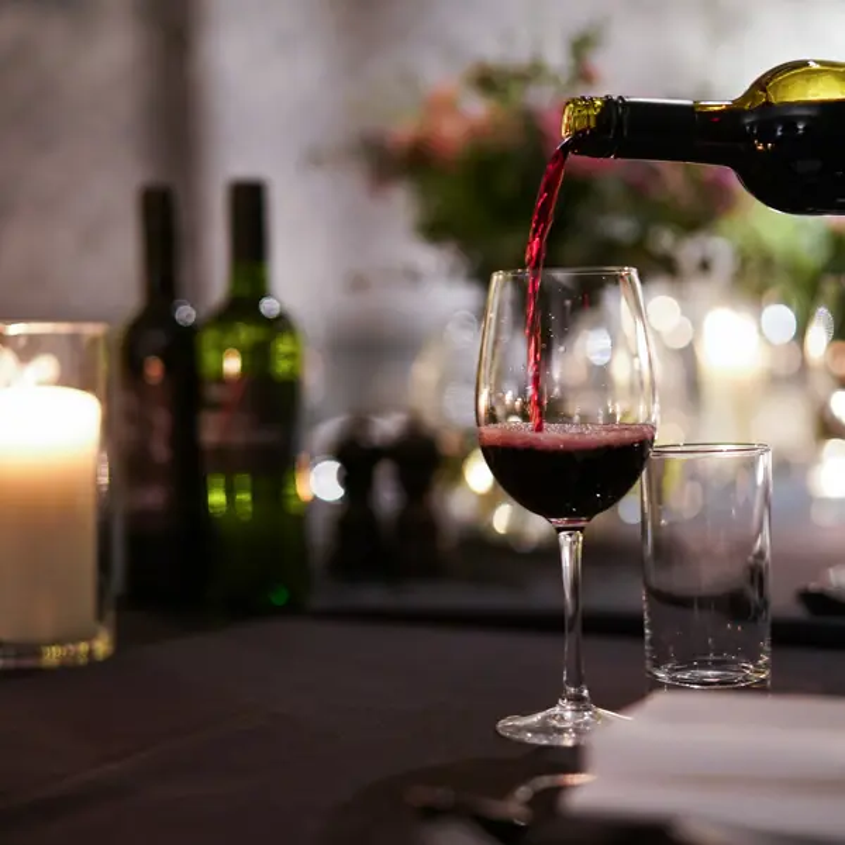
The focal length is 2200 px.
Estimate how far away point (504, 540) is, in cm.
171.2
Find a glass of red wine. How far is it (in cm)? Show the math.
Position in the image: (565, 428)
Edges: (565, 745), (569, 272)
Size in pixels = sqrt((569 - 565)**2 + (745 - 272)**2) = 473 px
Real size ~ 23.5 cm
Depth = focal length * real size / size in pixels = 2200 * 23.5 / 473 = 109.3 cm
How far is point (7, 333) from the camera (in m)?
1.284
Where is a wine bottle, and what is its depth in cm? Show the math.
Position in the image: (254, 427)
Edges: (245, 182), (258, 613)
Size in pixels = sqrt((258 - 245)**2 + (613 - 182)**2) = 431 px
Real size ~ 29.0 cm
Depth = focal length * real size / size in pixels = 2200 * 29.0 / 431 = 148.0 cm
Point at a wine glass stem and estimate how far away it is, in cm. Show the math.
Position in the image: (572, 623)
Edges: (571, 530), (575, 709)
Size in pixels = sqrt((575 - 571)**2 + (709 - 530)**2) = 179 px
Real size ~ 8.9 cm
Depth = focal length * real size / size in pixels = 2200 * 8.9 / 179 = 109.4 cm
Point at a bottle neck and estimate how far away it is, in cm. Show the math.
Position in the image: (652, 130)
Edges: (564, 124), (740, 135)
Size in pixels = sqrt((740 - 564)**2 + (135 - 124)**2) = 176 px
Real size ~ 8.7 cm
Depth = focal length * real size / size in pixels = 2200 * 8.7 / 176 = 108.8 cm
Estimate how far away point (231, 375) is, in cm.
145.7
